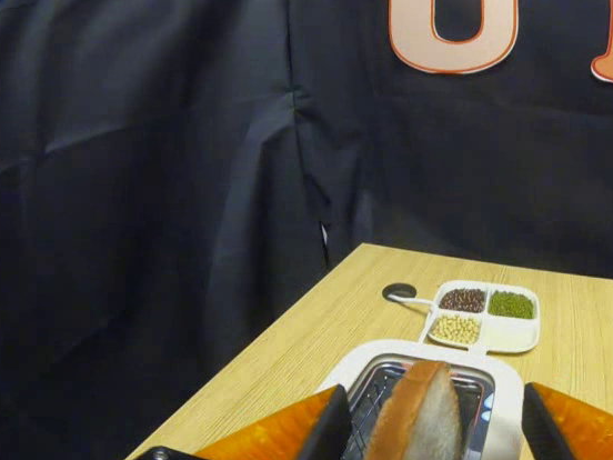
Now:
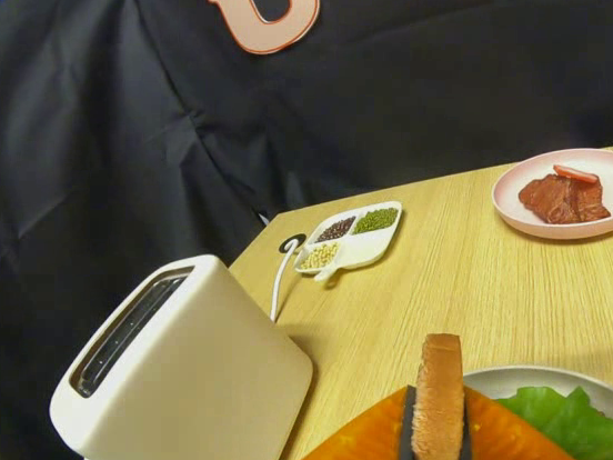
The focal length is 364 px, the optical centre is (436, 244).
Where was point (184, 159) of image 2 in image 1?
[269, 139]
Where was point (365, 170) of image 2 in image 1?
[462, 227]
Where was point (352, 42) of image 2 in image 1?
[523, 103]
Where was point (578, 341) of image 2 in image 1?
out of view
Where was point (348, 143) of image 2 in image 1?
[459, 196]
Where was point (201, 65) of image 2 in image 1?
[334, 46]
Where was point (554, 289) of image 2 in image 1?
out of view
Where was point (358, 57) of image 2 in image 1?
[521, 120]
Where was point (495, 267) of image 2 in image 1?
out of view
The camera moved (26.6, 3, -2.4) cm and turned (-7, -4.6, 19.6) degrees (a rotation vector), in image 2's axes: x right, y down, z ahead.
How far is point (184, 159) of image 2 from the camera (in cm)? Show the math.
Same point in image 1: (269, 139)
Lens distortion: too large to triangulate
Estimated depth: about 80.8 cm
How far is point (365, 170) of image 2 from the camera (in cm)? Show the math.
Same point in image 1: (462, 227)
Lens distortion: too large to triangulate
Estimated depth: about 87.0 cm
